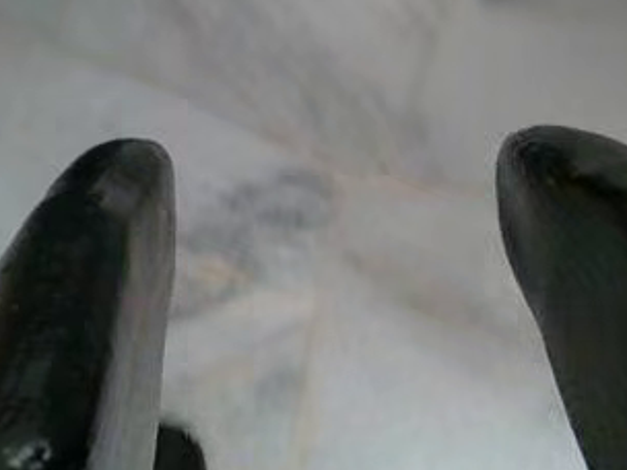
### Please report the distance between the lens and pixel (533, 21). Tell me briefly.
The distance between the lens and pixel (533, 21) is 75.0 cm.

### closer one? pixel (526, 153) / pixel (328, 419)
Tell me briefly.
Of pixel (526, 153) and pixel (328, 419), the lower depth value goes to pixel (526, 153).

### How far is pixel (275, 213) from me, looking through this camera? Tell me briefly.
Pixel (275, 213) sits 71.4 cm from the camera.

### Measure how far pixel (526, 153) and pixel (275, 213) are from each other. Tell me briefly.
The distance from pixel (526, 153) to pixel (275, 213) is 62.2 cm.

